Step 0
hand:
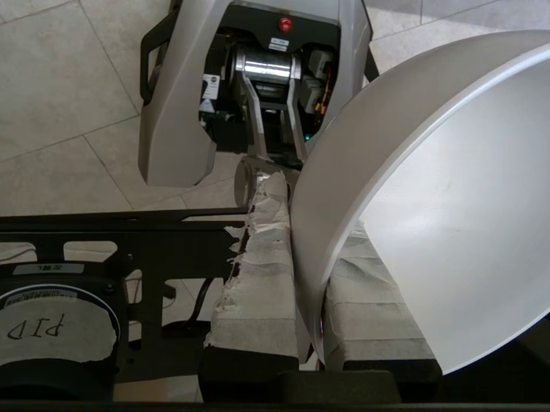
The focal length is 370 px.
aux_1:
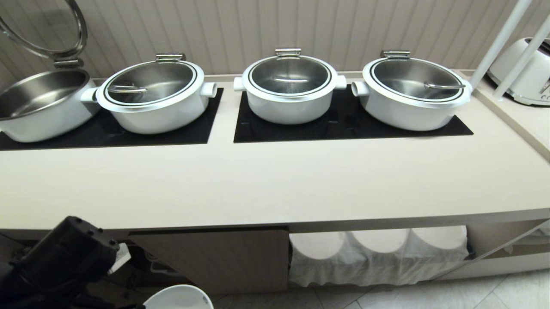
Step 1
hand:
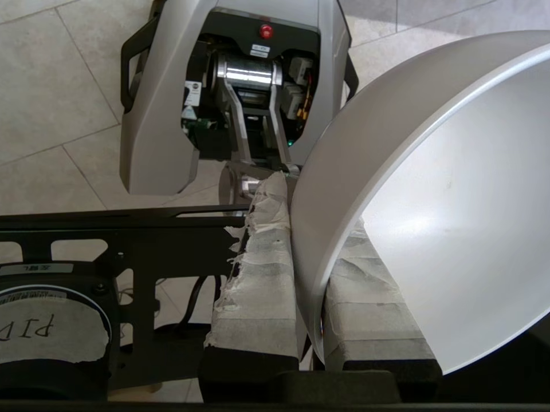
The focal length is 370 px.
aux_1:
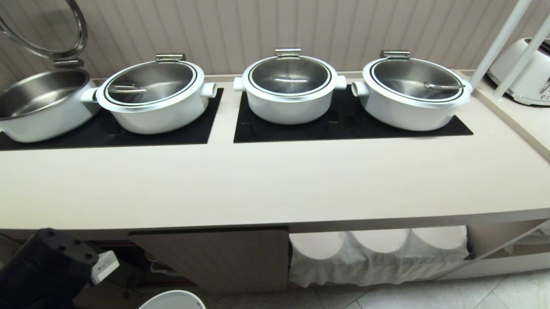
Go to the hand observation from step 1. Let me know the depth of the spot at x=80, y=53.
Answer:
The range from the camera to the spot at x=80, y=53 is 37.7 inches.
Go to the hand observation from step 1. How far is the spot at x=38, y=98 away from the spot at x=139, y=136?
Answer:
The distance of the spot at x=38, y=98 from the spot at x=139, y=136 is about 14.4 inches.
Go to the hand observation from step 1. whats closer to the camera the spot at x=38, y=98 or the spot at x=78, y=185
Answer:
Out of the spot at x=38, y=98 and the spot at x=78, y=185, closest to the camera is the spot at x=38, y=98.
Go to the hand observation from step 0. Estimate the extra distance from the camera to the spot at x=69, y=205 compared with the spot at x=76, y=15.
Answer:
The spot at x=69, y=205 is more remote from the camera than the spot at x=76, y=15 by 13.2 inches.
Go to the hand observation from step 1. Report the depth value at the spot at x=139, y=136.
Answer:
The distance from the camera to the spot at x=139, y=136 is 34.4 inches.
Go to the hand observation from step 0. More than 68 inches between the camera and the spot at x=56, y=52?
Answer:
no
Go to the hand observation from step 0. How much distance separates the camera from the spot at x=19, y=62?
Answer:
The camera is separated from the spot at x=19, y=62 by 37.4 inches.
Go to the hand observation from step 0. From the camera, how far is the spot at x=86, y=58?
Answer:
Along the camera's viewing axis, the spot at x=86, y=58 is 38.7 inches out.
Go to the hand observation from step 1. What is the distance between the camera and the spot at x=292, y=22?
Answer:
The scene depth at the spot at x=292, y=22 is 32.5 inches.
